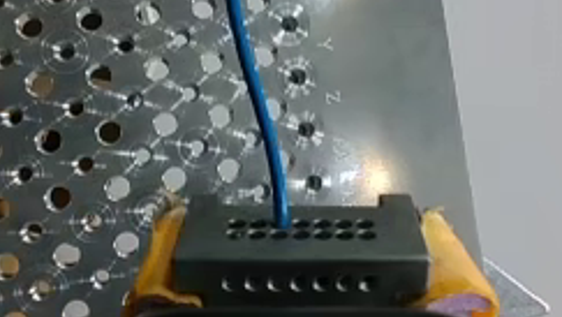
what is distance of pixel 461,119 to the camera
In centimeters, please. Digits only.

28.6

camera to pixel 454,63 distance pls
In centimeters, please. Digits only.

28.4

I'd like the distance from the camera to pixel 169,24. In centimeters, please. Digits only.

24.8

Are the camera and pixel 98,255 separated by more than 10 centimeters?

Yes

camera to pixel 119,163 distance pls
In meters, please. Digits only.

0.245

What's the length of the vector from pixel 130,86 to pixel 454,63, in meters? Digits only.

0.131

